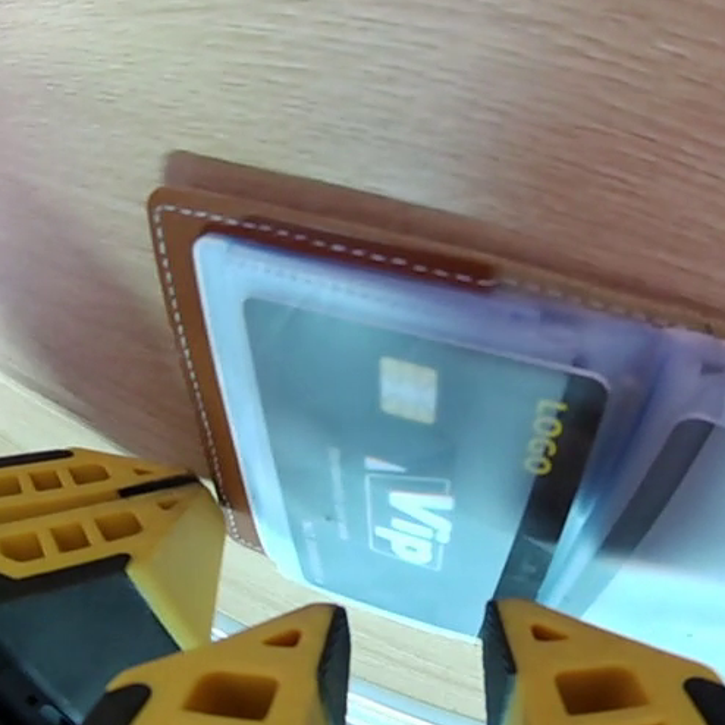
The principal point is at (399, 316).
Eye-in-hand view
Compute the position of the dark credit card relative to the camera in cm. Axis convention: x right, y down, z forward.

(0.4, 2.2, 9.8)

